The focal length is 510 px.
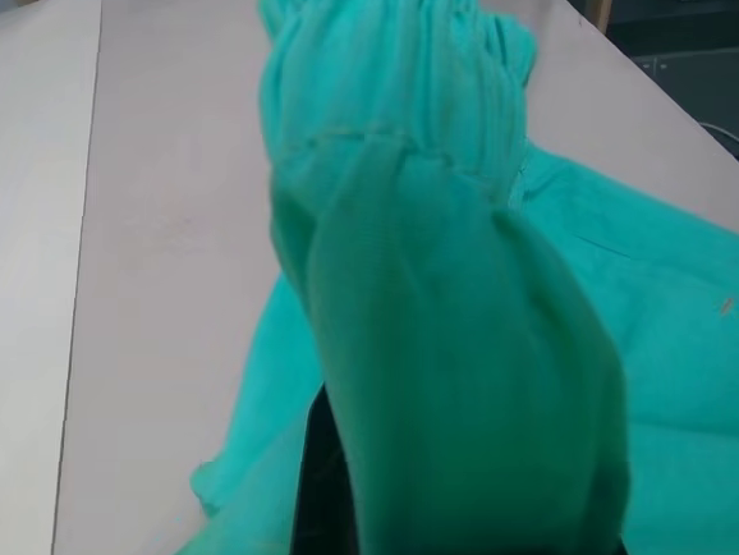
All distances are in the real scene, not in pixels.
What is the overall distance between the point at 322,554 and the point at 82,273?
0.972ft

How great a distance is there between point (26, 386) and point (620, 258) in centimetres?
31.1

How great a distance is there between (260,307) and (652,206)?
204 mm

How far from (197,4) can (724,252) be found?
0.49 metres

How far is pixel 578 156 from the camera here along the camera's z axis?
282mm

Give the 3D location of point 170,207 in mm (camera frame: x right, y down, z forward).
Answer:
(-128, -45, 320)

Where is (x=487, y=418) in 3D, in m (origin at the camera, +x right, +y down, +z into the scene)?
(0.016, 0.020, 0.070)

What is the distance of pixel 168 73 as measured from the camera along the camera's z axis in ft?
1.39

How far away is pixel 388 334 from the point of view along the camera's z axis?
0.07 m

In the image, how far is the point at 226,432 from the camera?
0.742ft

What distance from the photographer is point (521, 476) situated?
66 millimetres

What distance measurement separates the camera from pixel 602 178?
0.26 metres

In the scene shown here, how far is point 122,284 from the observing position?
289 mm

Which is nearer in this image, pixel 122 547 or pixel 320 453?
pixel 320 453

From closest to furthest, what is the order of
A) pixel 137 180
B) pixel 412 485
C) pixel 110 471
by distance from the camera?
pixel 412 485 < pixel 110 471 < pixel 137 180

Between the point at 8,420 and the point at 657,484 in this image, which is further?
the point at 8,420

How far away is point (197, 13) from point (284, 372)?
0.42 meters

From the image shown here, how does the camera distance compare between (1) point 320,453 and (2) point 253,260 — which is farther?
(2) point 253,260

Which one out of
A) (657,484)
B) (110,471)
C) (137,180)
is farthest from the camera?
(137,180)

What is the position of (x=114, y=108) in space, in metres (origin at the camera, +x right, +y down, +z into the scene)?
(-0.211, -0.140, 0.408)

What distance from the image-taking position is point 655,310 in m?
0.22

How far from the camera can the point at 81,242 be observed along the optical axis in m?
0.32
